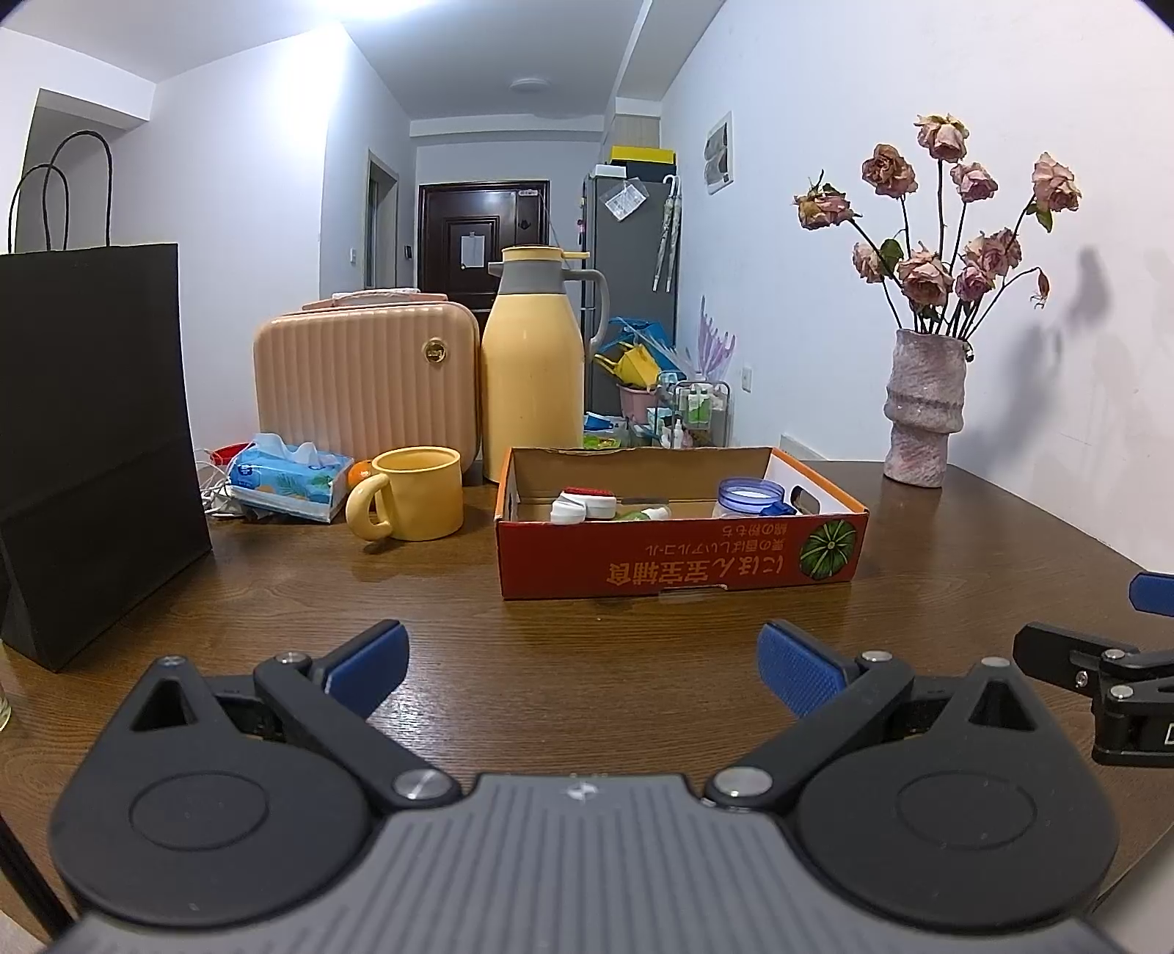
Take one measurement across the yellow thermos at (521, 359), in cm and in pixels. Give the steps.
Actual size: about 14.5 cm
Edges: (481, 356), (589, 366)
Size in pixels = sqrt((589 - 481)^2 + (366 - 356)^2) = 108 px
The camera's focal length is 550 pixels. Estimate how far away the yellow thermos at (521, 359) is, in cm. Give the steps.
Distance = focal length * actual size / size in pixels = 550 * 14.5 / 108 = 73.8 cm
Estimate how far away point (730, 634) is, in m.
0.40
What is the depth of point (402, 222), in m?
3.99
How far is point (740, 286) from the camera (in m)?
2.12
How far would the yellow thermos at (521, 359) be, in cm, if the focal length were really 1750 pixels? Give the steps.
Distance = focal length * actual size / size in pixels = 1750 * 14.5 / 108 = 235.0 cm
